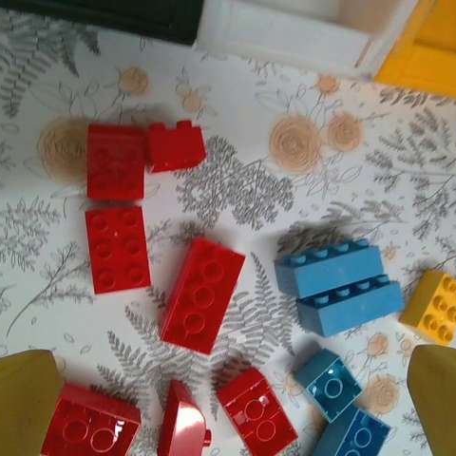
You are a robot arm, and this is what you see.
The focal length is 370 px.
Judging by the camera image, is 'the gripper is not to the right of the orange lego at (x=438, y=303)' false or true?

true

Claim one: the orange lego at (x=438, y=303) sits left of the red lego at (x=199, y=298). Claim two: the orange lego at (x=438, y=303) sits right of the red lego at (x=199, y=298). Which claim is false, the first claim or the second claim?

the first claim

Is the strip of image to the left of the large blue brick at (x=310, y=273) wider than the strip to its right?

yes

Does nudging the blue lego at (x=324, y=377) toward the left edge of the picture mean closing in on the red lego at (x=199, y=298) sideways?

yes

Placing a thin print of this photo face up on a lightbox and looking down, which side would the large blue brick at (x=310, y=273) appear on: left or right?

right

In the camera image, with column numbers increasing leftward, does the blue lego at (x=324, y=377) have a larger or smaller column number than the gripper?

smaller

